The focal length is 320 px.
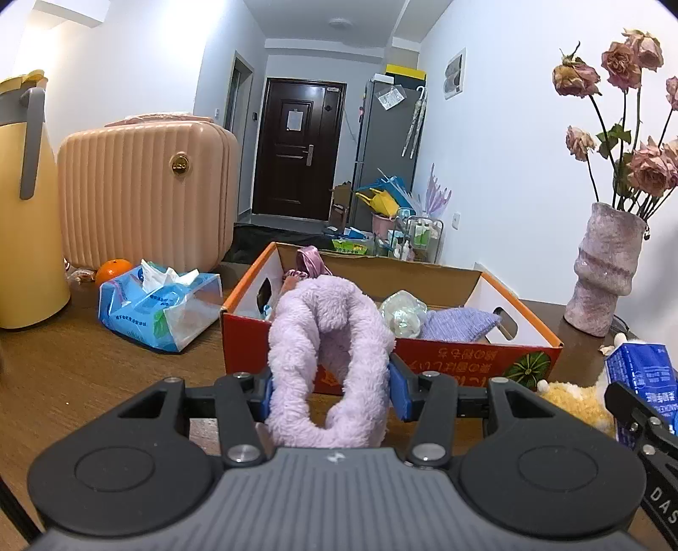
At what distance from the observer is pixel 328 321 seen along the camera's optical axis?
0.484 feet

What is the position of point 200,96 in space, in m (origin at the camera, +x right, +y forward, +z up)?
(-1.174, 2.188, 1.602)

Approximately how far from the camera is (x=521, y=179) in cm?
109.4

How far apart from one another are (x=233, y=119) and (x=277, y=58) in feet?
4.437

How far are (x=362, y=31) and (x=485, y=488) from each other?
4328 mm

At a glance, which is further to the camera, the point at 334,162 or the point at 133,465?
the point at 334,162

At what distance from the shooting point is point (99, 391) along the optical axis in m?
0.212

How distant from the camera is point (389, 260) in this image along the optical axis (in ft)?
1.505

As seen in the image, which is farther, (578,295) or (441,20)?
(441,20)

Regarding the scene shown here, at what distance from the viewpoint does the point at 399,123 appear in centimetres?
265.1

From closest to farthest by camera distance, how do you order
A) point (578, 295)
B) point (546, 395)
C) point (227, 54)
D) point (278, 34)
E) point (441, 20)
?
point (546, 395)
point (578, 295)
point (441, 20)
point (227, 54)
point (278, 34)

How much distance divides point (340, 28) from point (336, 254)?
4.022 m

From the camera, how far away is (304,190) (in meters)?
4.584

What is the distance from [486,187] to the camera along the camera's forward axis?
1.410 m

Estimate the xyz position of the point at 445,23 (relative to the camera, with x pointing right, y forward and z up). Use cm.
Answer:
(92.6, 190.8, 222.5)

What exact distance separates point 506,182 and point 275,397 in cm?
143.7

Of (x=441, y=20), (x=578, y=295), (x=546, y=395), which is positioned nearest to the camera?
(x=546, y=395)

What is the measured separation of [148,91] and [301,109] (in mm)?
2543

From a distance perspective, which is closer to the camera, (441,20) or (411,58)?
(441,20)

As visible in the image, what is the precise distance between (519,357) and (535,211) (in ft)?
3.241

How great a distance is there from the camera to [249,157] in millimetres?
4094

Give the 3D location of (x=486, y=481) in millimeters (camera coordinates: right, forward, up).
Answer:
(28, 47, -38)

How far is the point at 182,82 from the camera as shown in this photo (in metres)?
2.026
